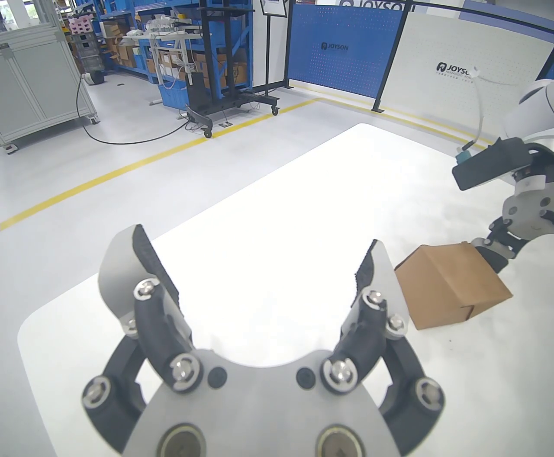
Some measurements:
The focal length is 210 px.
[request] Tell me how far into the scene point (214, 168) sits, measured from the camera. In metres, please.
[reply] ~1.634 metres
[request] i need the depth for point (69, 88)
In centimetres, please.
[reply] ~192.0 centimetres
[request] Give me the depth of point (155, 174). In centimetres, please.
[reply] ~156.3 centimetres
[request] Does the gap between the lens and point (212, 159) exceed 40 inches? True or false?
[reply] true
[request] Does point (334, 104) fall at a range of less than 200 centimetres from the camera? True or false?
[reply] false
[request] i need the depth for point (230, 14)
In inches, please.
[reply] ~68.1 inches
